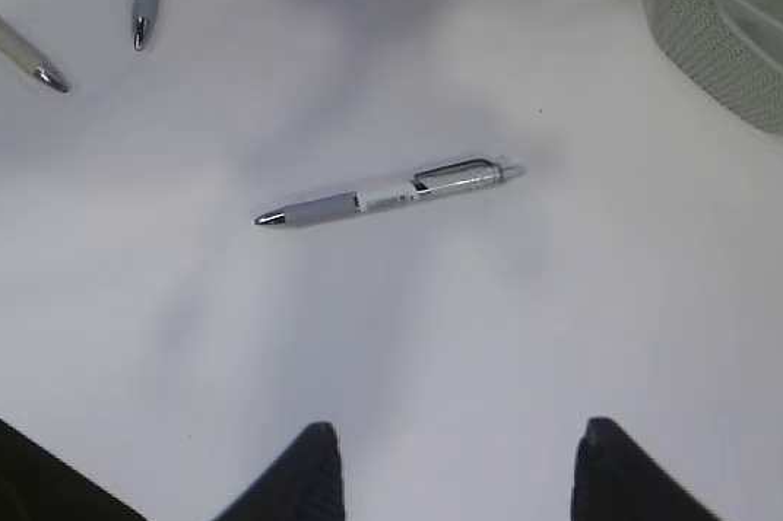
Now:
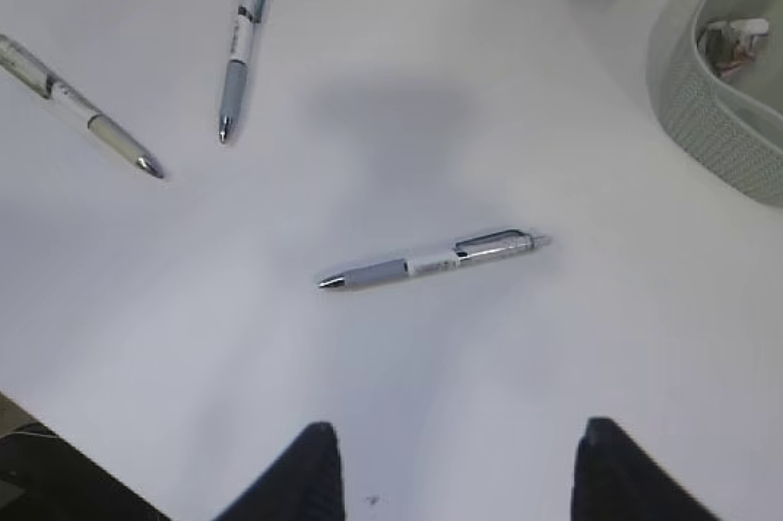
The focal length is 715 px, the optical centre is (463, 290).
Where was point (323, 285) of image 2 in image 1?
[261, 221]
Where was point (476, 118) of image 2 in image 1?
[440, 24]
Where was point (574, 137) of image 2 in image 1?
[553, 49]
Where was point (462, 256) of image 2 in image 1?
[421, 189]
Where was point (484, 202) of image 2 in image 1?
[447, 125]
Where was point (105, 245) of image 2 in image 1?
[3, 171]
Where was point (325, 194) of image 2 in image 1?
[261, 113]
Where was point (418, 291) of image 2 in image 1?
[371, 226]
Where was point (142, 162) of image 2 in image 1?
[41, 73]
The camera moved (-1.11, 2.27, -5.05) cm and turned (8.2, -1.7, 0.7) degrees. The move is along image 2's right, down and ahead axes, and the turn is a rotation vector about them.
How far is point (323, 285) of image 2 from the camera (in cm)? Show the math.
Match in image 1: (261, 221)
Lens distortion: small
Without the rotation = (261, 221) rotated by (-8.2, 1.7, -0.7) degrees = (284, 326)
Shift in y = 326 - 285 = 41 px
Pixels from centre = 326 - 290 = 36 px
Depth = (focal length × move down - pixels from centre × move ahead) / shift = (715 × 2.27 - 36 × (-5.05)) / 41 = (1623.05 - (-181.8)) / 41 = 1804.85 / 41 = 44.0 cm
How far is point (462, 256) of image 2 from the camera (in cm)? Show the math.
Match in image 1: (421, 189)
Lens distortion: small
Without the rotation = (421, 189) rotated by (-8.2, 1.7, -0.7) degrees = (442, 292)
Shift in y = 292 - 256 = 36 px
Pixels from centre = 292 - 290 = 2 px
Depth = (focal length × move down - pixels from centre × move ahead) / shift = (715 × 2.27 - 2 × (-5.05)) / 36 = (1623.05 - (-10.1)) / 36 = 1633.15 / 36 = 45.4 cm
